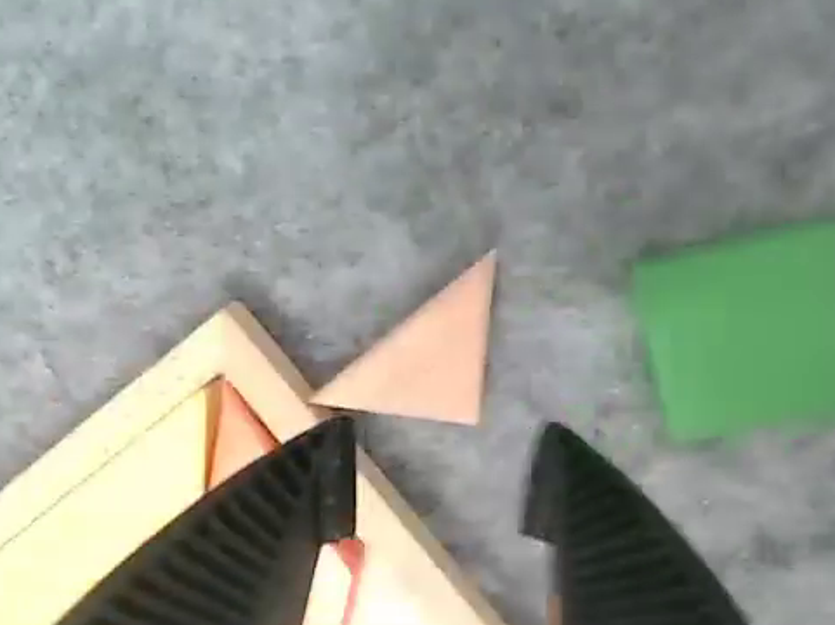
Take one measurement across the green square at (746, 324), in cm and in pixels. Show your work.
True size ≈ 3.7 cm
Edge pixels: (734, 239), (761, 426)
Size in the image = √((761 - 734)² + (426 - 239)²) = 189 px
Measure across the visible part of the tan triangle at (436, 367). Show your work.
True size ≈ 2.5 cm
Edge pixels: (401, 324), (478, 418)
Size in the image = √((478 - 401)² + (418 - 324)²) = 122 px
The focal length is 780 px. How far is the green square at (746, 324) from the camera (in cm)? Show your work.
Distance from the camera = focal length × true size / size in the image = 780 × 3.7 / 189 = 15.3 cm
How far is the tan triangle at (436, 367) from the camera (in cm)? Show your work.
Distance from the camera = focal length × true size / size in the image = 780 × 2.5 / 122 = 16.0 cm
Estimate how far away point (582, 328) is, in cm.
15.7
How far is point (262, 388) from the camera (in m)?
0.16
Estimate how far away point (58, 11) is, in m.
0.16
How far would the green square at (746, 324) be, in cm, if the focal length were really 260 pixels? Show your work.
Distance from the camera = focal length × true size / size in the image = 260 × 3.7 / 189 = 5.1 cm
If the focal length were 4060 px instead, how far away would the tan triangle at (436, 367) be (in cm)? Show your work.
Distance from the camera = focal length × true size / size in the image = 4060 × 2.5 / 122 = 83.2 cm
